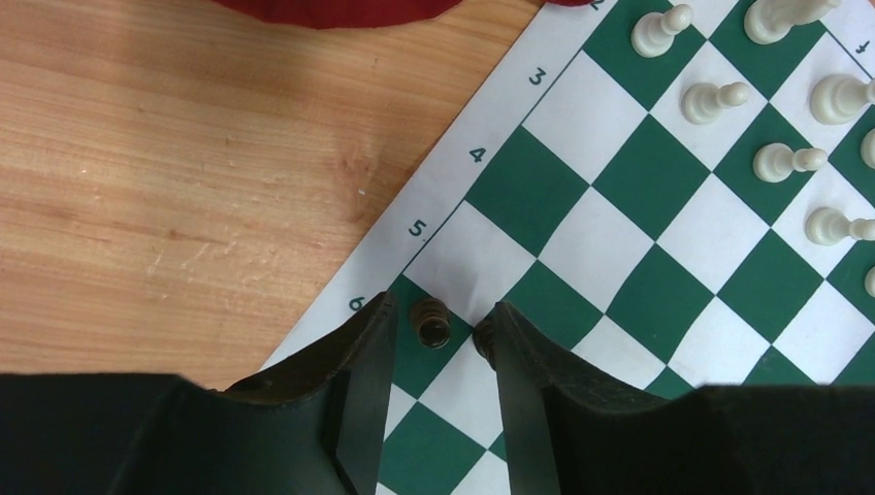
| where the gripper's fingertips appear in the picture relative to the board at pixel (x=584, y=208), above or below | Below. |
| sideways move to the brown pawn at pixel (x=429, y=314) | Left 5 mm. |
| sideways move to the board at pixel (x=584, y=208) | Right 55 mm. |
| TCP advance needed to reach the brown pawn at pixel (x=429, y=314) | 6 mm. |
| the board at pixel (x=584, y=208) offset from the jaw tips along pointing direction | 46 mm. |
